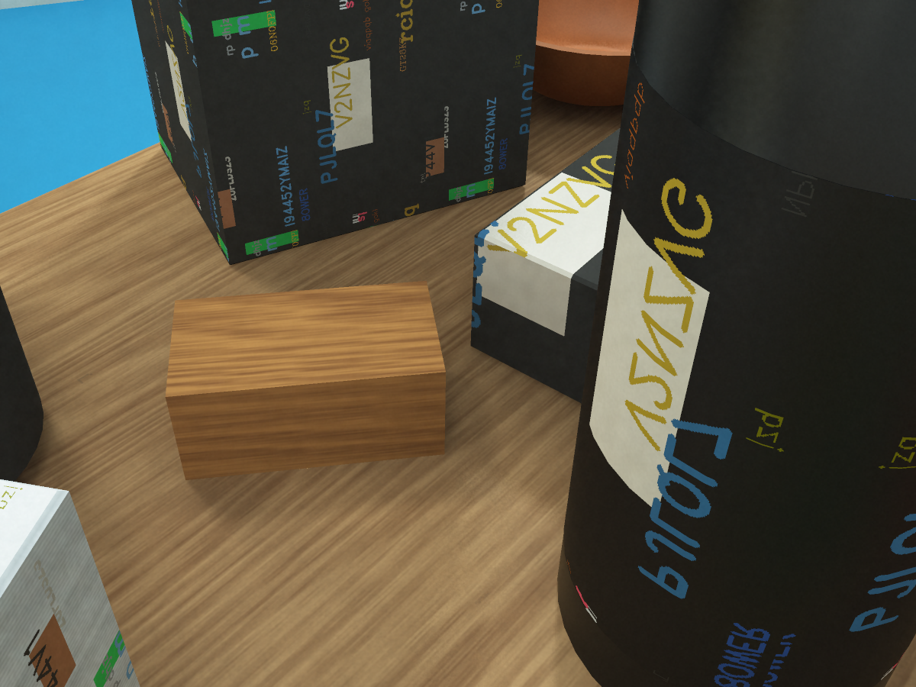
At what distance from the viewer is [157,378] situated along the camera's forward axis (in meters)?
0.237

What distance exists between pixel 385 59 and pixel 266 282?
2.62 inches

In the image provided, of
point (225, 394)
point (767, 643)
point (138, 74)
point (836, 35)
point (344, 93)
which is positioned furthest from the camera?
point (138, 74)

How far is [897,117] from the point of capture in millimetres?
92

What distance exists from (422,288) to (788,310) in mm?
123

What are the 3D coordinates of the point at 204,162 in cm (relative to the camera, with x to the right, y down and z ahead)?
(-6.7, -4.8, 25.9)

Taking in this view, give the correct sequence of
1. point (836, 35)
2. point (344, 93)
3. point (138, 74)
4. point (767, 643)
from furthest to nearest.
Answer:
point (138, 74), point (344, 93), point (767, 643), point (836, 35)

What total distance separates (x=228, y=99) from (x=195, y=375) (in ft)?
0.253

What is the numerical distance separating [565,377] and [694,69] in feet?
0.429

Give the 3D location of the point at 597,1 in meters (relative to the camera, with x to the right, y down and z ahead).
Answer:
(0.053, -0.130, 0.376)

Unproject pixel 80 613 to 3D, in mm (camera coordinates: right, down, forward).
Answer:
(-45, 32, 118)

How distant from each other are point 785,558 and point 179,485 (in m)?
0.130

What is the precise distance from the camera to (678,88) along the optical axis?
10.8cm

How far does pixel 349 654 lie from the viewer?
182 millimetres

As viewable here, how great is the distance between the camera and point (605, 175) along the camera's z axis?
0.243 meters

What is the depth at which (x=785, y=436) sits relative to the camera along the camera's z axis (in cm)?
12.1

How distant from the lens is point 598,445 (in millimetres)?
151

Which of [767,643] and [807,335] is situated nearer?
[807,335]

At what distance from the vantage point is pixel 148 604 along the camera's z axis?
0.621ft

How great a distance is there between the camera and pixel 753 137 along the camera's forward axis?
0.102m

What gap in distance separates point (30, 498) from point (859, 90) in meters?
0.096

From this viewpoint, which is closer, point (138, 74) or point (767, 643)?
point (767, 643)

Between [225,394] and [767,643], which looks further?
[225,394]
